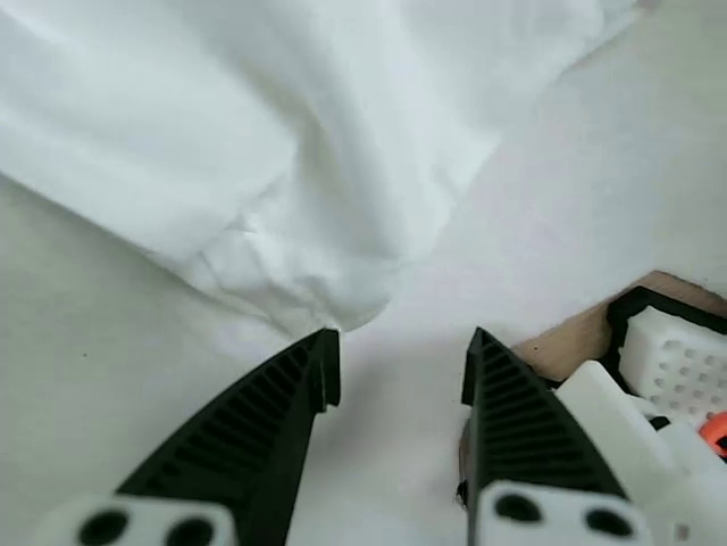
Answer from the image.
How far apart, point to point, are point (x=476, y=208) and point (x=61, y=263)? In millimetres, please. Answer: Around 131 millimetres.
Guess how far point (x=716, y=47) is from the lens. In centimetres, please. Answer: Around 15.6 centimetres.
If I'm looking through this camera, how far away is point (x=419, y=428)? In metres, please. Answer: Around 0.218 metres.
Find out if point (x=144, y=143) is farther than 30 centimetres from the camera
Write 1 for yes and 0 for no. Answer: 0
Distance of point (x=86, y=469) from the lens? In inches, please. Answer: Around 7.8 inches.
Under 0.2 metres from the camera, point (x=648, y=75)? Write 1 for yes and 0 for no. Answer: 1
